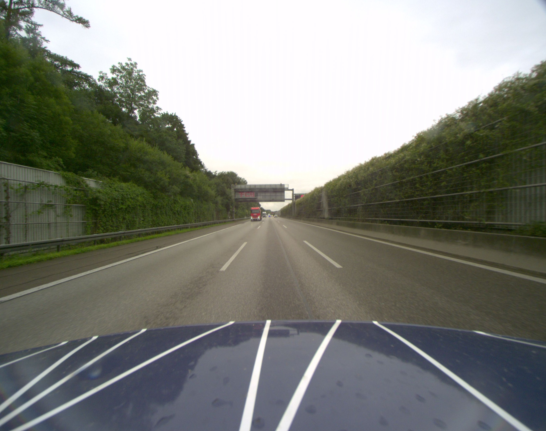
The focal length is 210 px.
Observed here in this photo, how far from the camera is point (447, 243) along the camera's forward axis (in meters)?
7.16

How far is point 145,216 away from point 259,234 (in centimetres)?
1085

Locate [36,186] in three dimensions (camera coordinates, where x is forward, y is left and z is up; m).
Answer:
(10.06, 11.73, 1.46)

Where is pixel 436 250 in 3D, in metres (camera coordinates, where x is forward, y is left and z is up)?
(7.48, -5.79, -1.24)

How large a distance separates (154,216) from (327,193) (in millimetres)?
18137

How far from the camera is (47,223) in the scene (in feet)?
35.6

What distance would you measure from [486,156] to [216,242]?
12.7m

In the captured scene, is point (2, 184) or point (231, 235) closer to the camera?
point (2, 184)

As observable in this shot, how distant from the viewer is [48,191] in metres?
10.7

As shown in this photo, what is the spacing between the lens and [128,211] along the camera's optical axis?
1631cm

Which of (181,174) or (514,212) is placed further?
(181,174)

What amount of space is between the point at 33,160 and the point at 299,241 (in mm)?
14531

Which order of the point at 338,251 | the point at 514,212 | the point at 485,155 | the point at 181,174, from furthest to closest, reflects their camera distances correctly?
1. the point at 181,174
2. the point at 338,251
3. the point at 485,155
4. the point at 514,212

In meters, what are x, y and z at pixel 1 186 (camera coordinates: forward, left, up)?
(8.94, 12.01, 1.30)

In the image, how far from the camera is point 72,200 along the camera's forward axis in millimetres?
11920

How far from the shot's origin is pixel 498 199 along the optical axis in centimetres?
646

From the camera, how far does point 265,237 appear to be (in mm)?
15033

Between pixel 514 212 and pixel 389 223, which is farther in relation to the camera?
pixel 389 223

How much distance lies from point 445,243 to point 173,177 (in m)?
23.8

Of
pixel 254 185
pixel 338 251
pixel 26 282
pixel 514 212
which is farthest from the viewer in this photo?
pixel 254 185

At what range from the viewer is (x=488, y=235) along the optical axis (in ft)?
22.1

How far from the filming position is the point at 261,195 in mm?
59375

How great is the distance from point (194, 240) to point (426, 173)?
45.7ft
